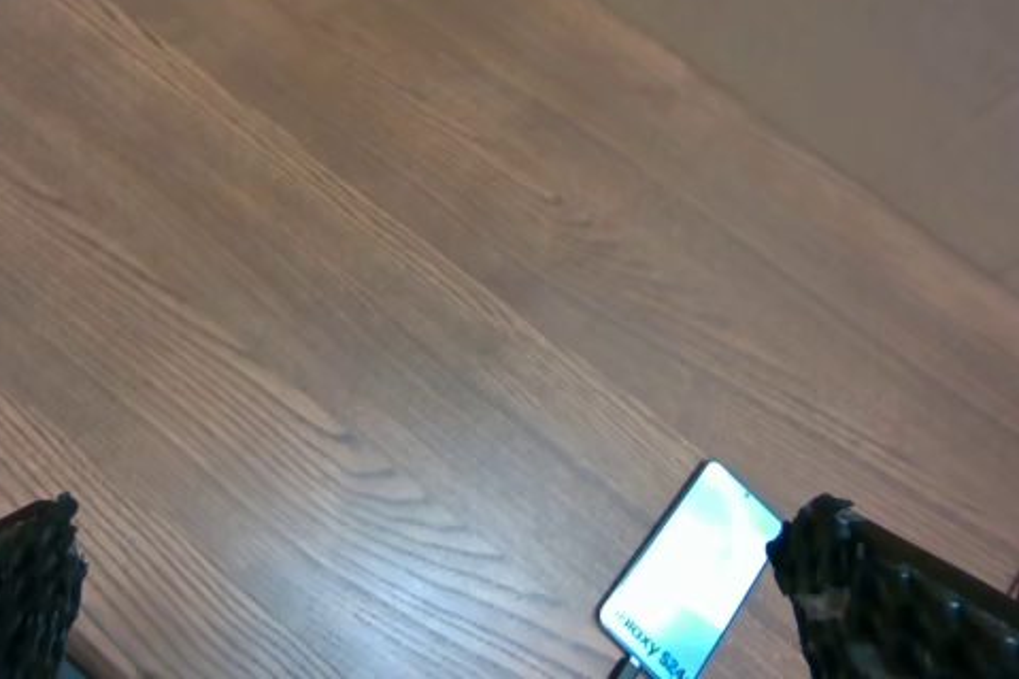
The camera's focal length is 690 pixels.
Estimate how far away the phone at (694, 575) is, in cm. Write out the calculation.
Physical size ≈ 7.9 cm
Endpoints: (647, 542), (739, 607)
Size in pixels = sqrt((739 - 647)^2 + (607 - 542)^2) = 113 px
Depth = focal length * physical size / size in pixels = 690 * 7.9 / 113 = 48.2 cm
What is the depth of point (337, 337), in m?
0.51
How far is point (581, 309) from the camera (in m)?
0.57
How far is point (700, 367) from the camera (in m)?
0.57
